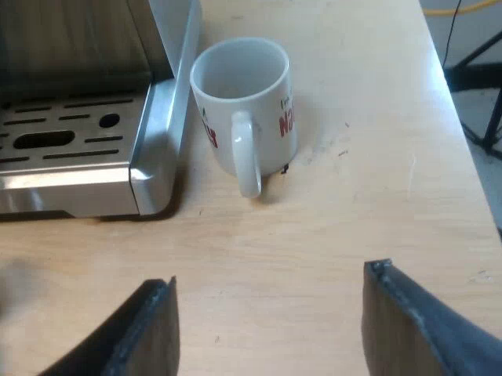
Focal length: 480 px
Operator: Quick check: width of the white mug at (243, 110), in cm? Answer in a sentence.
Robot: The physical width of the white mug at (243, 110) comes out to 7.8 cm.
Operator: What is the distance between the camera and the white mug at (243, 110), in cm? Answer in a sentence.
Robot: The estimated depth of the white mug at (243, 110) from the camera is 36.7 cm.
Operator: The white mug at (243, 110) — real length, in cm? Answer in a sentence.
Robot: Based on the photo, the length of the white mug at (243, 110) is estimated at 12.1 cm.
